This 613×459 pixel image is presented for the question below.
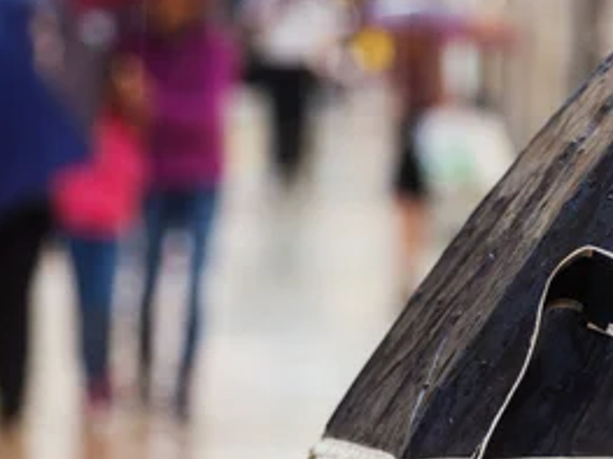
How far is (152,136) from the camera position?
1050 centimetres

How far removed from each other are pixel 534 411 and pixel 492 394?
0.05 metres

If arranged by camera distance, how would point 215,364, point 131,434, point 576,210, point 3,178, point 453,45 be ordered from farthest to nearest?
point 453,45
point 215,364
point 131,434
point 3,178
point 576,210

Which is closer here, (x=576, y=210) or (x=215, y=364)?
(x=576, y=210)

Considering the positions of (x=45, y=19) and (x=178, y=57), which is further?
(x=178, y=57)

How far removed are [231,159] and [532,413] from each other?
26.6 meters

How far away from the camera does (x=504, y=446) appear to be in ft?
6.67

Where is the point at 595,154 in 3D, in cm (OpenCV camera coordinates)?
(23, -6, 224)

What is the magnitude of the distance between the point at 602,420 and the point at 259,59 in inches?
810

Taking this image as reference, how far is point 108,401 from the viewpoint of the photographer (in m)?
10.5

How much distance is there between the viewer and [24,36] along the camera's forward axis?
27.5 ft

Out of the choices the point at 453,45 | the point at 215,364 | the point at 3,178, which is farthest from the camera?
the point at 453,45

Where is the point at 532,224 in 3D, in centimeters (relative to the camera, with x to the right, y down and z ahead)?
(18, 0, 226)

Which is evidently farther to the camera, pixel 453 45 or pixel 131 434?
pixel 453 45

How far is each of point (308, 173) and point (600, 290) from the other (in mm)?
21820

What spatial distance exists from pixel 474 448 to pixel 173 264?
1424 centimetres

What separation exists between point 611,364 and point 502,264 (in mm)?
252

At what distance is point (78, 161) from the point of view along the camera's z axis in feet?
28.8

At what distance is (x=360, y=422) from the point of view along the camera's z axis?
2.33m

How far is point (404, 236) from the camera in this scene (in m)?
14.0

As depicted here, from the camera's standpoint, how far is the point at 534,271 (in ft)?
7.02

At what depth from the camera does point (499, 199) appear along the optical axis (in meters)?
2.47

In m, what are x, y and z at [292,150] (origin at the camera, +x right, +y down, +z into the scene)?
(-0.11, -0.64, 22.59)
